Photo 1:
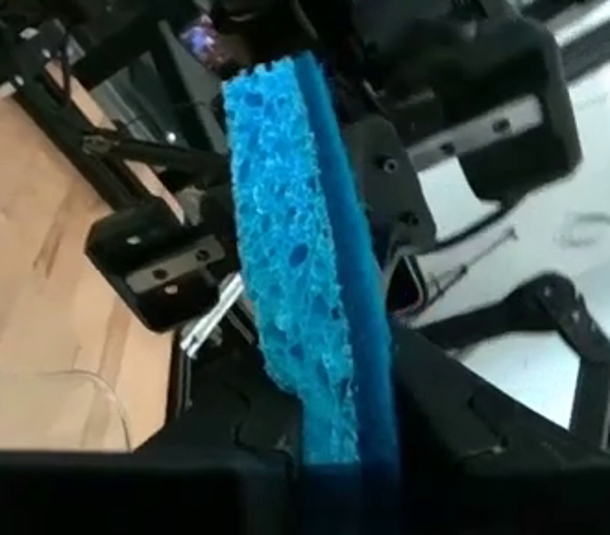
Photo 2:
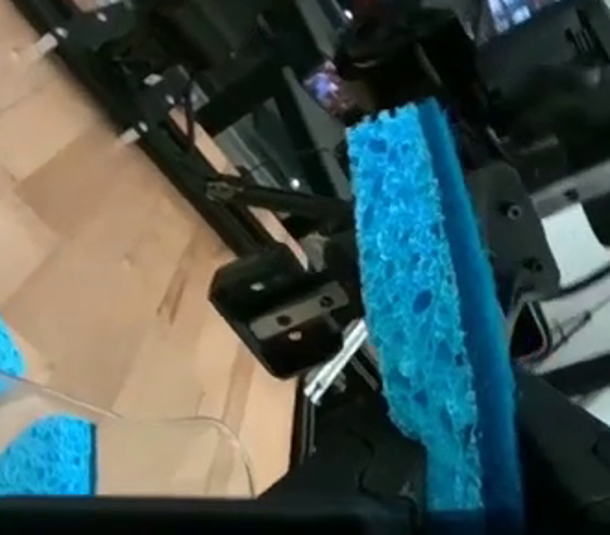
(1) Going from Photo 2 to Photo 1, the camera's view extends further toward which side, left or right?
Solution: Right.
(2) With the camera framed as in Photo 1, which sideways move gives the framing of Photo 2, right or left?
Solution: Left.
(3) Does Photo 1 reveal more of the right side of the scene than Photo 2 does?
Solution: Yes.
